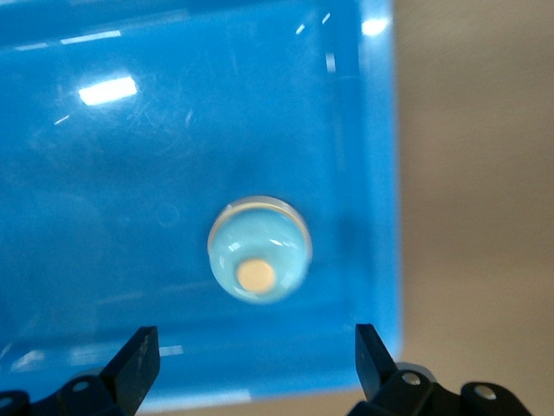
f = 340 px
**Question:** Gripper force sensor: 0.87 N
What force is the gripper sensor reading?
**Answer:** 0.87 N

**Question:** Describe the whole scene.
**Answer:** The camera looks down on a shiny blue tray resting on a brownish surface. A small round light blue item with a cream-colored knob lies inside the tray, and the tray reflects bright lights. Two black gripper fingers reach in from the bottom corners.

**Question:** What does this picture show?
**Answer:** A small round light blue object with a pale knob sits in a blue tray, with two black gripper fingers at the bottom of the view.

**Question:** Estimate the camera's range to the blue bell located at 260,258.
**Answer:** 18.0 cm

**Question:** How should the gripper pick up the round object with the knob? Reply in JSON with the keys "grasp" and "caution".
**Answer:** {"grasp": "Center the open fingers over the object and close them gently on its sides or on its knob.", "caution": "Its surface looks smooth and shiny, so it may slip."}

